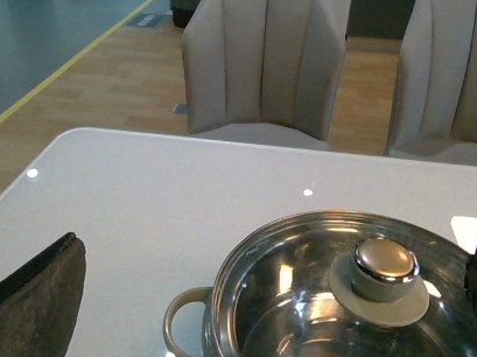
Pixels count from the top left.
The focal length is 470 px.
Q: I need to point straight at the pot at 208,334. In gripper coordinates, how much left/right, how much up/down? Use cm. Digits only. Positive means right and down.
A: (-2.5, 21.7)
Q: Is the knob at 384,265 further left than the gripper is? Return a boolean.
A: False
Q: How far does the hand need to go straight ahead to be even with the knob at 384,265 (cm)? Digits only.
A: 15.7
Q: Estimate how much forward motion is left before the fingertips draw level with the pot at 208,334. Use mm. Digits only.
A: 153
